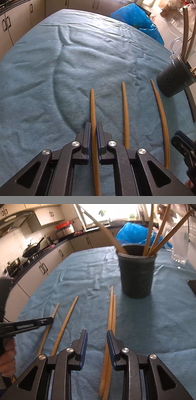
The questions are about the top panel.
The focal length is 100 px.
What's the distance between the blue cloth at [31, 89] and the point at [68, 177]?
0.130 m.
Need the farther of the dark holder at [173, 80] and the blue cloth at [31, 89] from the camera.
The dark holder.
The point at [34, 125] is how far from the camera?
0.104 m.
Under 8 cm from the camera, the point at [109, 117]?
No.
